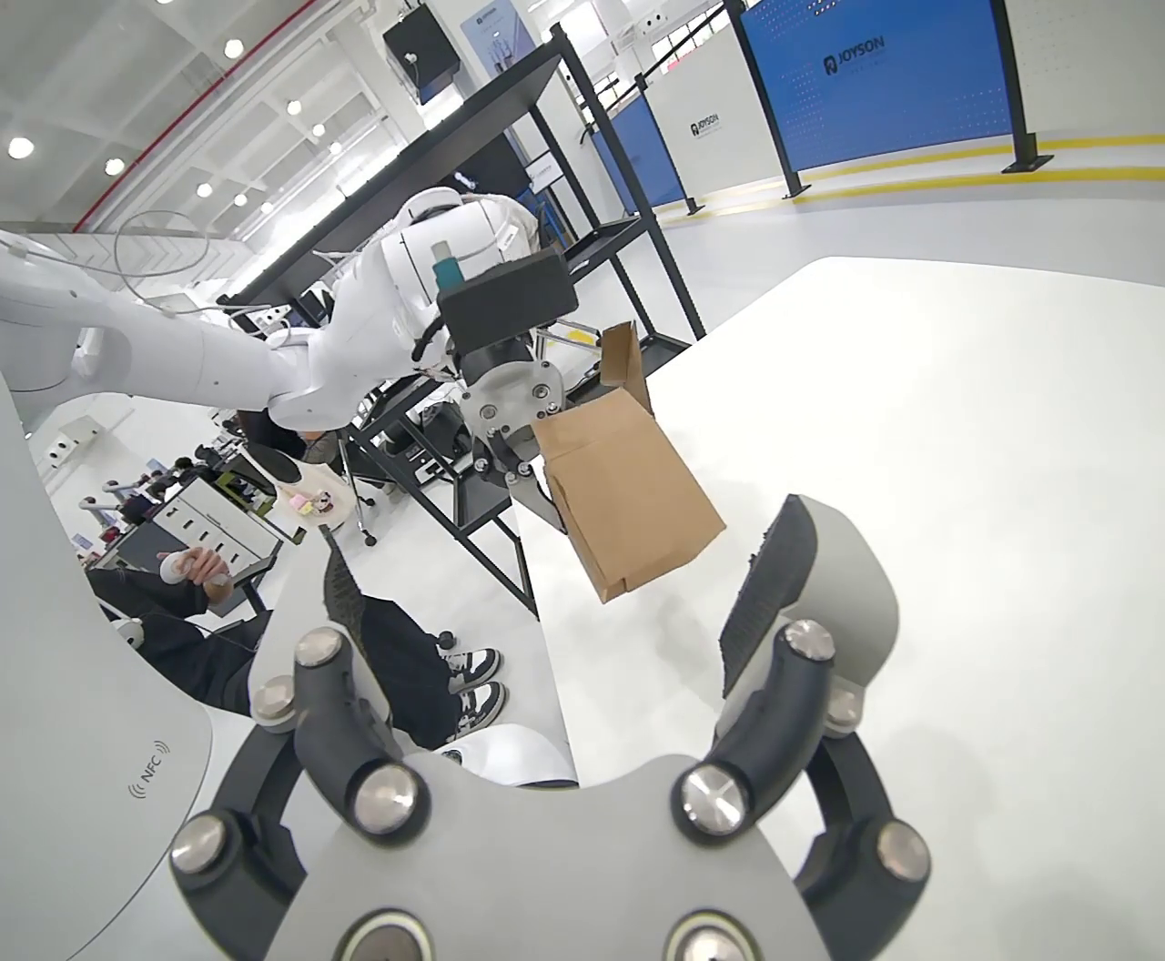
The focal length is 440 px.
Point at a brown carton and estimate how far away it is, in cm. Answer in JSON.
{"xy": [637, 515], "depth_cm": 24.6}
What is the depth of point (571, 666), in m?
0.369
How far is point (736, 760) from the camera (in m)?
0.061
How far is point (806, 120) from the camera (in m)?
2.200
